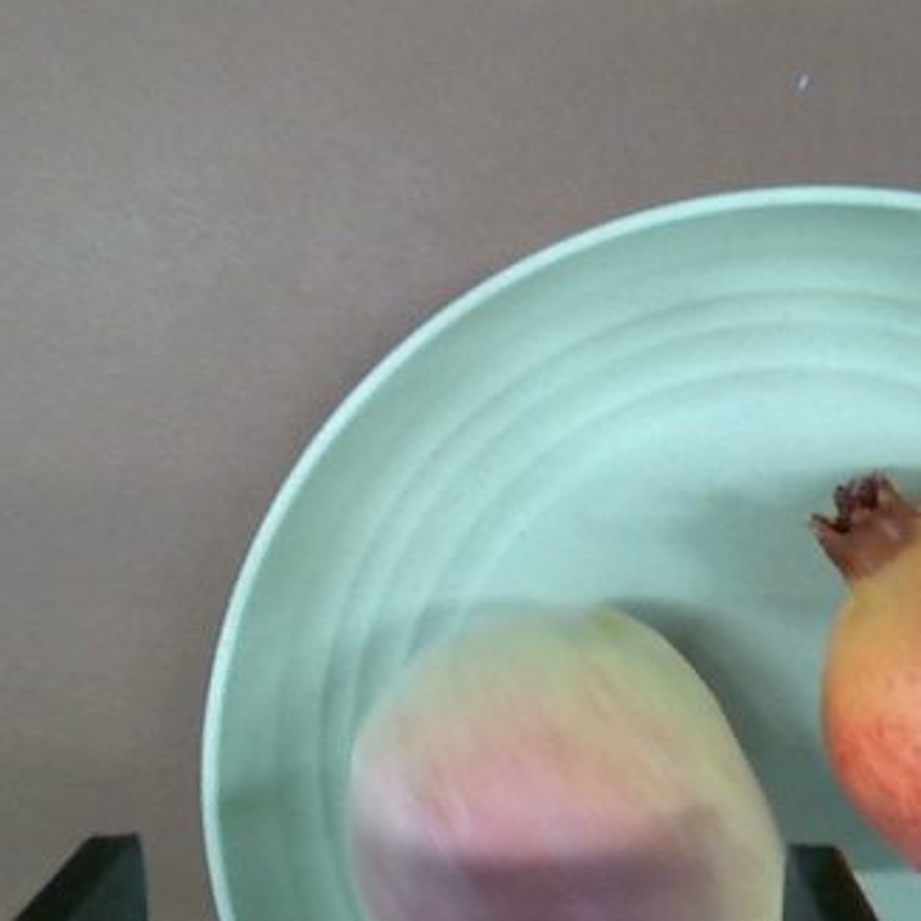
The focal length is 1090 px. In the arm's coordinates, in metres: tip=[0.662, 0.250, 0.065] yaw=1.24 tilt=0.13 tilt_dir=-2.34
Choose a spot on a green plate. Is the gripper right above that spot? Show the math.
Green plate: at (567, 440)
Going straight down, the gripper lands at: (473, 868)
Offset right in the image ≈ 0.010 m
Offset up in the image ≈ 0.063 m
Image right, in the arm's axes = (cos(yaw), sin(yaw)) = (cos(1.24), sin(1.24)) = (0.325, 0.946)
Image up, in the arm's axes = (-sin(yaw), cos(yaw)) = (-0.946, 0.325)
Move = offset right * image right + offset up * image up = 0.010 * (0.325, 0.946) + 0.063 * (-0.946, 0.325) = (-0.056, 0.030) m
Goal = tip + move = (0.662, 0.250) + (-0.056, 0.030) = (0.606, 0.280) m
Length of the move = sqrt((-0.056)^2 + 0.030^2) = 0.064 m
Lined up (within 0.02 m)? 0.064 >= 0.02, so no
